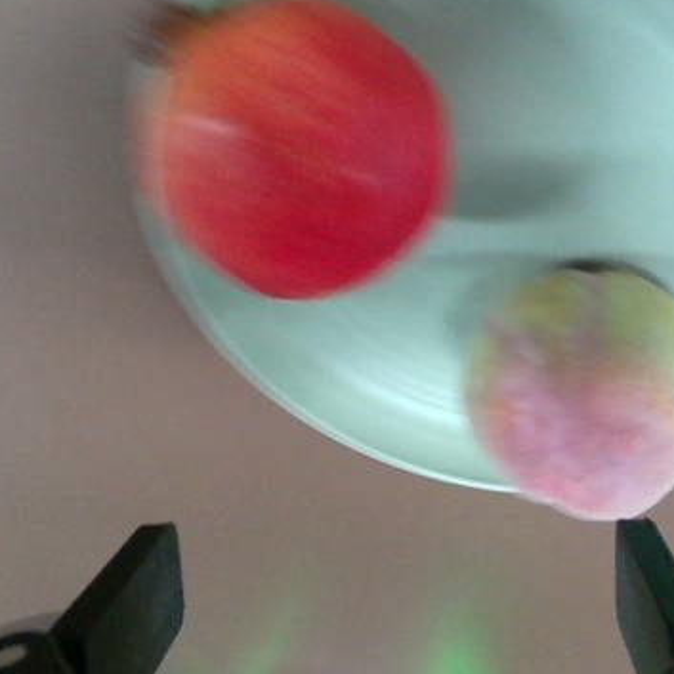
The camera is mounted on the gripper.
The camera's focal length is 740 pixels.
Where does the pale green round plate seen at [669, 98] sit relative to the end effector, in its frame, along all three axes? Round it.
Answer: right by 7 cm, up by 10 cm and forward by 5 cm
